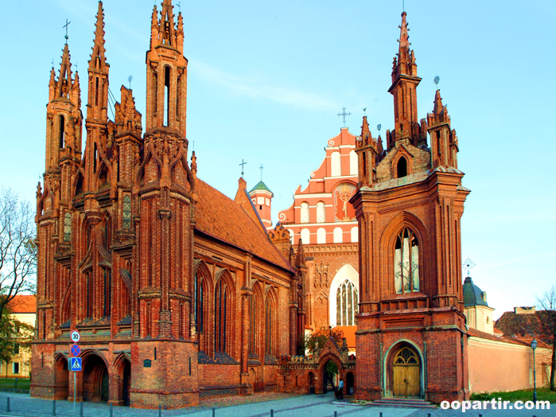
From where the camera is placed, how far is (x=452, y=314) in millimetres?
26328

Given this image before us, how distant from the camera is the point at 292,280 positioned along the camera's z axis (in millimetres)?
45125

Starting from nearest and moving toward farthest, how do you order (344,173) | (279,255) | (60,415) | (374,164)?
(60,415), (374,164), (279,255), (344,173)

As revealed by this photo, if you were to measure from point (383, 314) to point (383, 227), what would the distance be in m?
4.58

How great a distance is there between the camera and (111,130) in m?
31.8

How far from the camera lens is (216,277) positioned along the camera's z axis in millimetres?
32875

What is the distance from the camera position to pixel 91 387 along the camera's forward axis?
28.7 metres

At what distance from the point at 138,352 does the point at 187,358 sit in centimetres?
222

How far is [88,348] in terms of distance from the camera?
91.5 ft

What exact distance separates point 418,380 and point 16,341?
38298 mm

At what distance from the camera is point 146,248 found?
26406 mm

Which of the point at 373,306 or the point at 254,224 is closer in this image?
the point at 373,306

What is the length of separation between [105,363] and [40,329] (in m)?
6.28

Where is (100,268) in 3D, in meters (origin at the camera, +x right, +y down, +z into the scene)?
(-9.04, 3.06, 29.13)

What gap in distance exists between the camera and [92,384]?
28.8 metres

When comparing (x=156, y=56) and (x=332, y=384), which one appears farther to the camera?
(x=332, y=384)

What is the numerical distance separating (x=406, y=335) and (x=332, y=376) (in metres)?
12.4

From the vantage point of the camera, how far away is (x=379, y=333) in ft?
94.1

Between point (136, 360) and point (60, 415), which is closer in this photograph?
point (60, 415)

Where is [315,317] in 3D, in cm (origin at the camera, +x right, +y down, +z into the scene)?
(340, 989, 5203)

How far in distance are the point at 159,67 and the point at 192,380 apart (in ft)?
50.6

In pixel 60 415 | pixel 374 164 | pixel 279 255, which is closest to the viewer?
pixel 60 415

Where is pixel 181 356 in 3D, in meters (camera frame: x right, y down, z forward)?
(-4.37, 6.73, 25.92)
